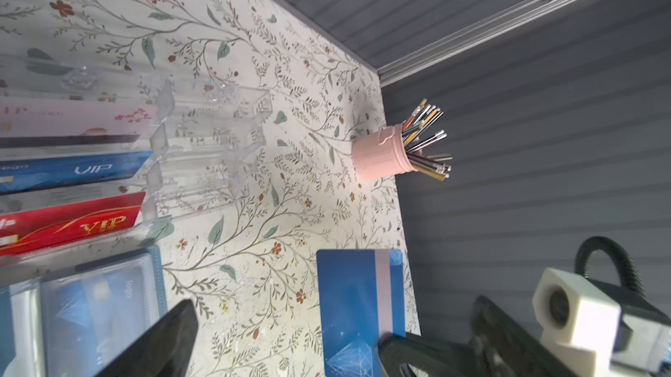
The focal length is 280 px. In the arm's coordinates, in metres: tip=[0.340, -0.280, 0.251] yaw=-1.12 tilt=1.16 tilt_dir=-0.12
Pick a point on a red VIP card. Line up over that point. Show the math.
Red VIP card: at (18, 233)
Spot straight below the gripper: (117, 303)
Error right in the picture ≈ -0.066 m
Error up in the picture ≈ 0.041 m
Picture right, in the arm's axes = (cos(yaw), sin(yaw)) = (cos(-1.12), sin(-1.12)) = (0.436, -0.900)
Picture up, in the arm's axes = (-sin(yaw), cos(yaw)) = (0.900, 0.436)
Move = error right × picture right + error up × picture up = -0.066 × (0.436, -0.900) + 0.041 × (0.900, 0.436) = (0.008, 0.077) m
Goal = tip + move = (0.340, -0.280) + (0.008, 0.077) = (0.348, -0.203) m
Distance to move = √(0.008² + 0.077²) = 0.077 m
Lined up before the move (within 0.02 m)? 0.077 ≥ 0.02, so no
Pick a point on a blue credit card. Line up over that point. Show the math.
Blue credit card: at (24, 175)
Spot straight below the gripper: (117, 303)
Error right in the picture ≈ -0.075 m
Error up in the picture ≈ 0.070 m
Picture right, in the arm's axes = (cos(yaw), sin(yaw)) = (cos(-1.12), sin(-1.12)) = (0.436, -0.900)
Picture up, in the arm's axes = (-sin(yaw), cos(yaw)) = (0.900, 0.436)
Move = error right × picture right + error up × picture up = -0.075 × (0.436, -0.900) + 0.070 × (0.900, 0.436) = (0.030, 0.098) m
Goal = tip + move = (0.340, -0.280) + (0.030, 0.098) = (0.370, -0.182) m
Distance to move = √(0.030² + 0.098²) = 0.102 m
Lined up before the move (within 0.02 m)? 0.102 ≥ 0.02, so no
